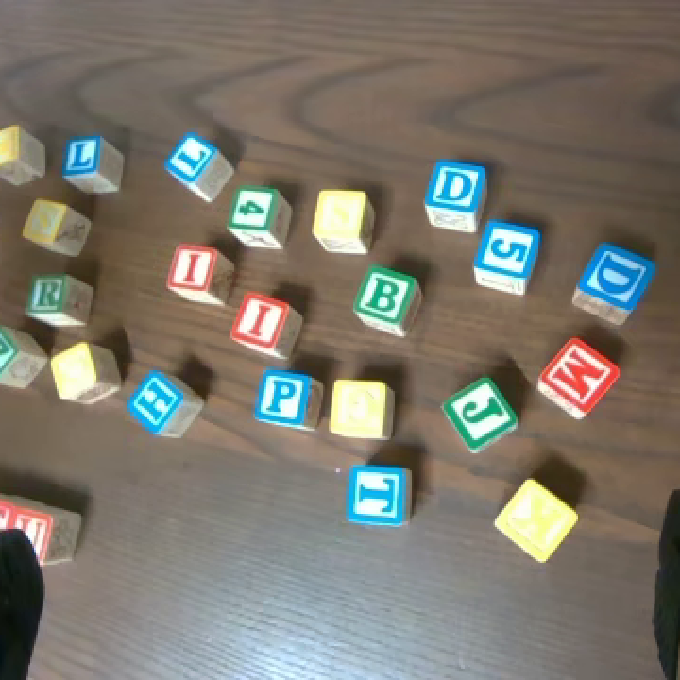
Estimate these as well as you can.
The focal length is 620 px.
I'm curious how wide the yellow cube at (363, 405) is.
a. 8.5cm
b. 13.3cm
c. 5.5cm
d. 3.5cm
d. 3.5cm
How far away does the yellow cube at (363, 405) sit from the point where this was shot?
a. 49.7cm
b. 34.5cm
c. 24.0cm
b. 34.5cm
